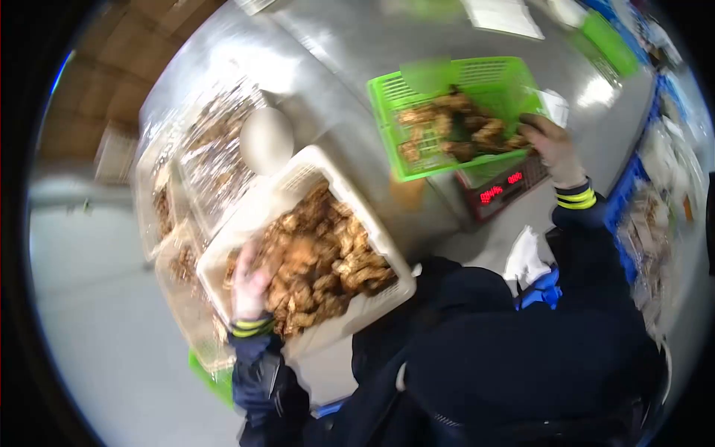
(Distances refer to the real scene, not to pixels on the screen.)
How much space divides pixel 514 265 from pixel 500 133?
3.567 feet

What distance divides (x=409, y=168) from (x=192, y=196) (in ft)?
2.056

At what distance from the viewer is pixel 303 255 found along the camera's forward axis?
31.2 centimetres

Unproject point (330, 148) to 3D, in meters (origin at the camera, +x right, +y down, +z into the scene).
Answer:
(-0.121, -0.207, 0.605)

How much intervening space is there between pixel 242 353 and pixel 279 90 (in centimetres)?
73.8

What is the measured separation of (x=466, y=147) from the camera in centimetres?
42.0

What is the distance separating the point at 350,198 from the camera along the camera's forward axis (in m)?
0.409

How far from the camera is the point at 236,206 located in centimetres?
48.5

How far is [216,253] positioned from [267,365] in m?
0.405

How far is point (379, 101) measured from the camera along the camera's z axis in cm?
38.2

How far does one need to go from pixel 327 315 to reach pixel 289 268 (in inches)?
10.37

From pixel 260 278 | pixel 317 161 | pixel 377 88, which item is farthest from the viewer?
pixel 317 161

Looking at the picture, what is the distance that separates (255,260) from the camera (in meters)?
0.296

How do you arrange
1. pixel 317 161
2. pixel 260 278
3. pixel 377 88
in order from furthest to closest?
pixel 317 161 → pixel 377 88 → pixel 260 278

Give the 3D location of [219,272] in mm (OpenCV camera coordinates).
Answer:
(-446, 140, 537)

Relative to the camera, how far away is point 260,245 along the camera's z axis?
29.5cm

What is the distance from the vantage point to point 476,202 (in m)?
0.501

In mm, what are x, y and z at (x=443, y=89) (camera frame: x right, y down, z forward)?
(148, -290, 417)

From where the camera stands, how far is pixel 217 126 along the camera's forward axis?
0.564 meters

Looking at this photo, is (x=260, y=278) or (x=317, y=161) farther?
(x=317, y=161)

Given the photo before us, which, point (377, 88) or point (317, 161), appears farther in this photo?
point (317, 161)

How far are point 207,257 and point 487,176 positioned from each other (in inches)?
28.37
